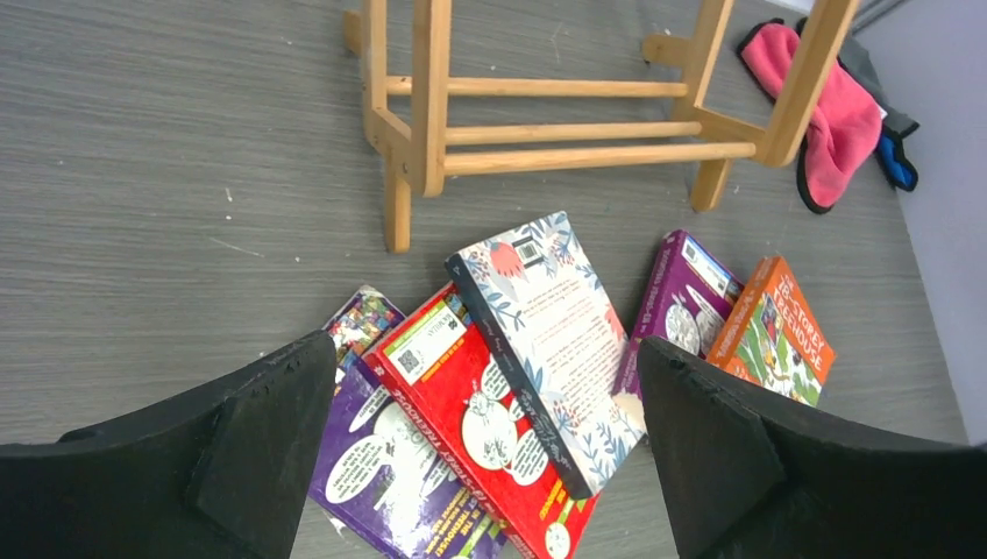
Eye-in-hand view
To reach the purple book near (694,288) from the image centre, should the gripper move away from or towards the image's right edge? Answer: towards
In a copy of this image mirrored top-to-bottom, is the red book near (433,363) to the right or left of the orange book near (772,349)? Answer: left
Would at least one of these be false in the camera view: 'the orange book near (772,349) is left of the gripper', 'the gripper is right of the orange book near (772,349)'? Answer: yes
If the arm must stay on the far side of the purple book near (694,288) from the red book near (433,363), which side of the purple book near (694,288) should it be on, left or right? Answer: right
